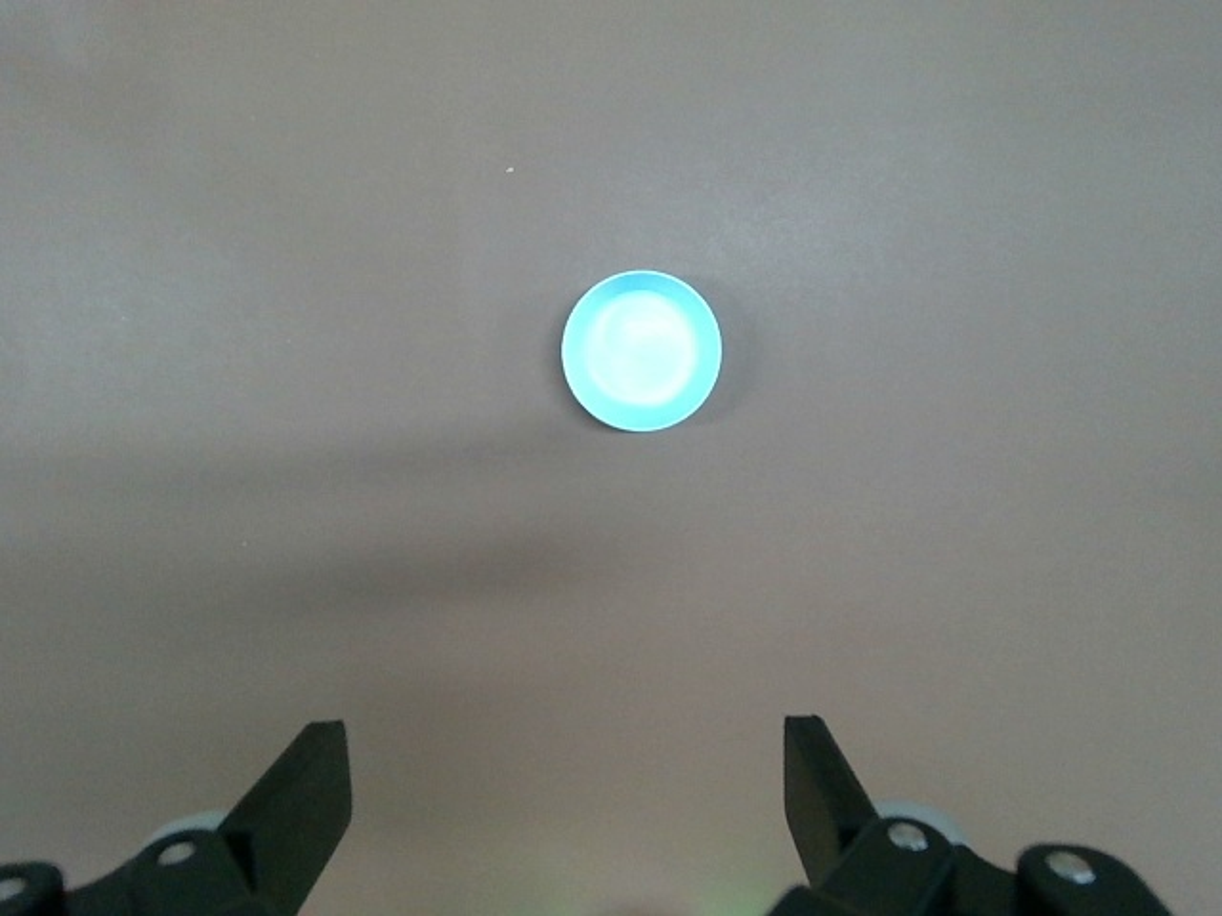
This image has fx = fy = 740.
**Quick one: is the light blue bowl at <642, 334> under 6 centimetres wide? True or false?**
false

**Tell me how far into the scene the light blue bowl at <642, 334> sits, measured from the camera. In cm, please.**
It's 59 centimetres away.

